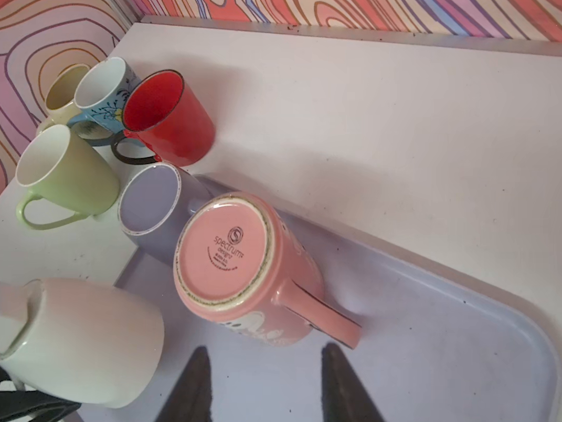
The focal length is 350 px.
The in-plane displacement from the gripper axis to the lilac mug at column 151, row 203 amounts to 3.9 inches left and 3.8 inches down.
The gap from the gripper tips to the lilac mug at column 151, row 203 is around 10.3 inches.
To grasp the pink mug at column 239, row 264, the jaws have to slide left.
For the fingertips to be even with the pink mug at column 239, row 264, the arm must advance 4.8 inches.
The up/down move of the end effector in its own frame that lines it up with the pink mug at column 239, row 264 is 3.0 inches down.
